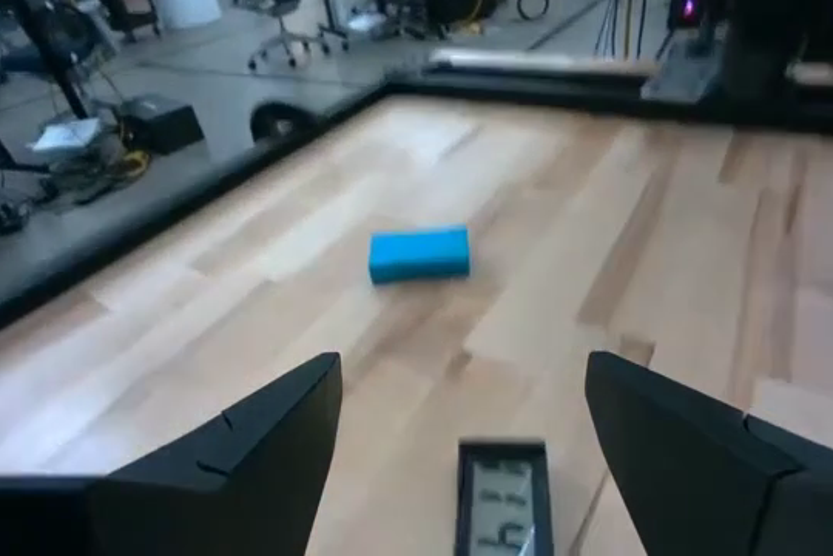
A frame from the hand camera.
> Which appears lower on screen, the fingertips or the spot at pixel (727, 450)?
The spot at pixel (727, 450) is lower in the photo.
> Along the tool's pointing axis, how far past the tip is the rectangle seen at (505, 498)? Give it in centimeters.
5.3 centimeters in the pointing direction.
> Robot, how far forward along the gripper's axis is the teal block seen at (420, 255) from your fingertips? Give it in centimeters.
19.7 centimeters more.
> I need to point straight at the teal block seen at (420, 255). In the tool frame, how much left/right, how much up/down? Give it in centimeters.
To line the gripper up with the teal block seen at (420, 255) in its own frame, it should move 1.1 centimeters to the left and 3.4 centimeters down.
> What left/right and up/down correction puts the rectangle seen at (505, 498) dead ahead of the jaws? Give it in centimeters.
The move is 2.2 centimeters to the right and 8.6 centimeters down.
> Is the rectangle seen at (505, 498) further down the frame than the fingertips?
Yes.
